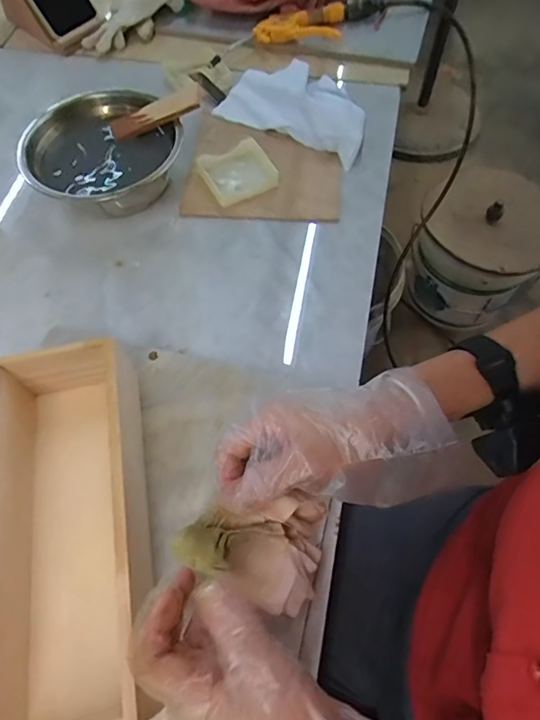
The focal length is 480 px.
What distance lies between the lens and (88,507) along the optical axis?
39.6cm

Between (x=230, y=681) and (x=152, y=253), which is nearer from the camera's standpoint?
(x=230, y=681)

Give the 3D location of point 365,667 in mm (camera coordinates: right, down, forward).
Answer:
(87, 280, 431)

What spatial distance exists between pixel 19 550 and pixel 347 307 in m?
0.354

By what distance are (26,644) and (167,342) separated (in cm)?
26.5

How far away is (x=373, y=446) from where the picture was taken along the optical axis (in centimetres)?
27.7

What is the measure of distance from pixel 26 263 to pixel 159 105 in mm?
231

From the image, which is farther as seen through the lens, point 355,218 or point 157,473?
point 355,218

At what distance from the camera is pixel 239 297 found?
0.495 metres

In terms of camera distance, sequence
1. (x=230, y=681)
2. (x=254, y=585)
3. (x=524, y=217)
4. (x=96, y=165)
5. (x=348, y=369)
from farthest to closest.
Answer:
(x=524, y=217) > (x=96, y=165) > (x=348, y=369) > (x=254, y=585) > (x=230, y=681)

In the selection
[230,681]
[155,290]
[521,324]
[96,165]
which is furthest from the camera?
[96,165]

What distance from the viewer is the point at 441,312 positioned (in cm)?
127.3

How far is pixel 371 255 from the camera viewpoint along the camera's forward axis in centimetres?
50.8

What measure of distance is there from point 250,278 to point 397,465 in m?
0.287

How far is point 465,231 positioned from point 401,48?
1.449 feet

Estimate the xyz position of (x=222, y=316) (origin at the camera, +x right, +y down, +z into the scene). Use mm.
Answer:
(-48, -44, 487)

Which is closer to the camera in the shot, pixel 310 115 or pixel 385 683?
pixel 385 683

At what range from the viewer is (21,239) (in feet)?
1.830

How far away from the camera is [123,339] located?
18.71 inches

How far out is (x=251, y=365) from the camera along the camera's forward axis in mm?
453

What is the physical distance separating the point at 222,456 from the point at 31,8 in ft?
2.447

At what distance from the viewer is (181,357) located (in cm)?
46.0

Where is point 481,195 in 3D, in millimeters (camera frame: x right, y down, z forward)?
(496, -387, 1121)
